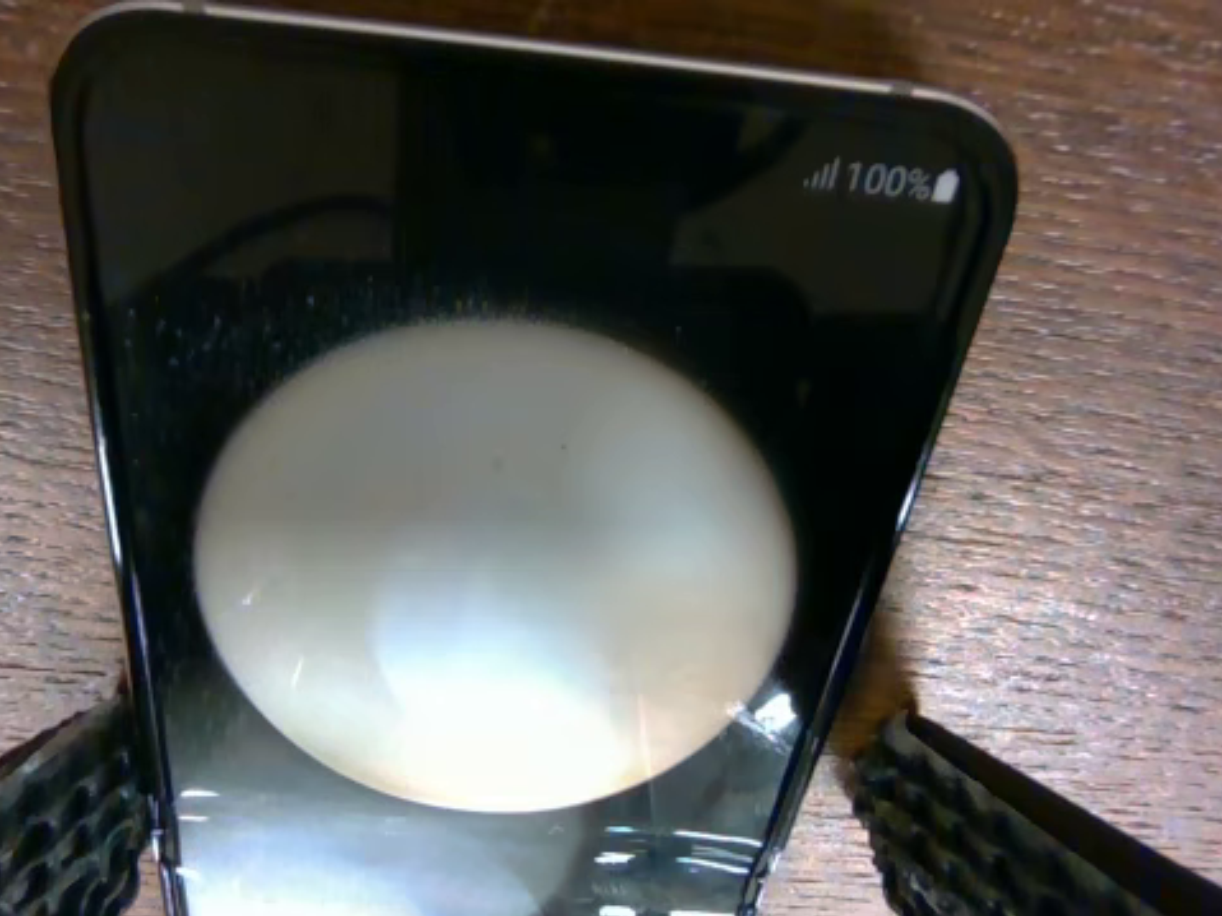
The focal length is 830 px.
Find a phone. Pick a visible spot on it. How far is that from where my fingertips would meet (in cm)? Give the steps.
Where the fingertips would meet: pixel (521, 754), depth ≈ 9.5 cm
Phone: pixel (343, 179), depth ≈ 6.4 cm
Forward = object depth - fingertip depth = 6.4 - 9.5 = -3.1 cm
Right of the fingertips ≈ -1.4 cm
Down from the fingertips ≈ -5.6 cm
Straight-line distance = sqrt(forward^2 + right^2 + down^2) = sqrt((-3.1)^2 + (-1.4)^2 + (-5.6)^2) = 6.6 cm
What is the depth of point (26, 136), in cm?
7.0
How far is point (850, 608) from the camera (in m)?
0.084
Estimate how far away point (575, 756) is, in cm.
8.4
